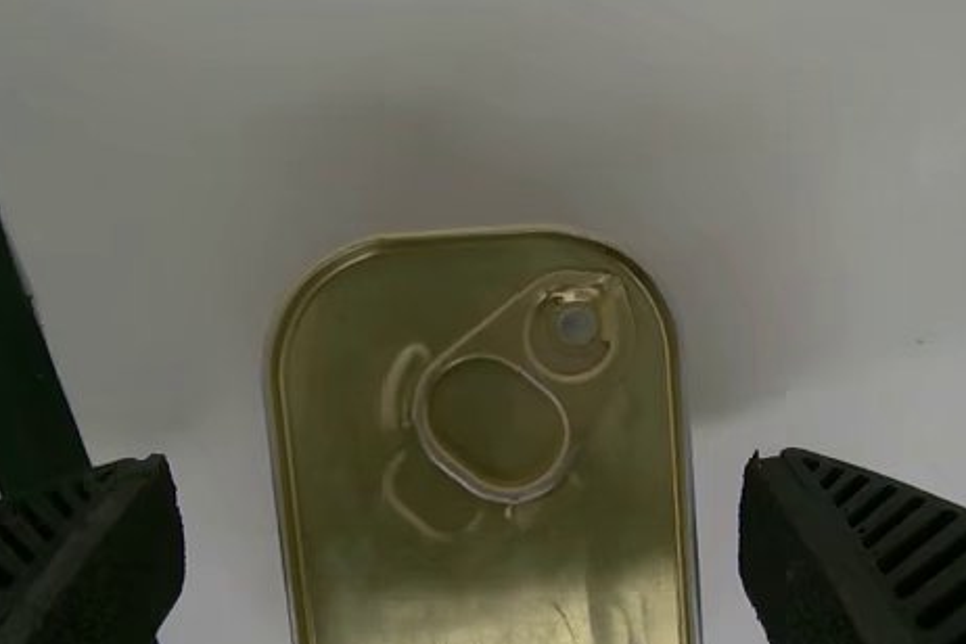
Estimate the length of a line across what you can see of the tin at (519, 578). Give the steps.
True size ≈ 5.6 cm
Opposite edges: (290, 601), (694, 561)
Size in the image = √((694 − 290)² + (601 − 561)²) = 406 px
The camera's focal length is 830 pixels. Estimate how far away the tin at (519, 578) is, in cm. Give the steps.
Distance = focal length × true size ÷ size in the image = 830 × 5.6 ÷ 406 = 11.4 cm
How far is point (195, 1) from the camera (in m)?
0.148
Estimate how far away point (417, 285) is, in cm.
10.8
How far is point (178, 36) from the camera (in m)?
0.148
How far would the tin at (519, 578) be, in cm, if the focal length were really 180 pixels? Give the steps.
Distance = focal length × true size ÷ size in the image = 180 × 5.6 ÷ 406 = 2.5 cm
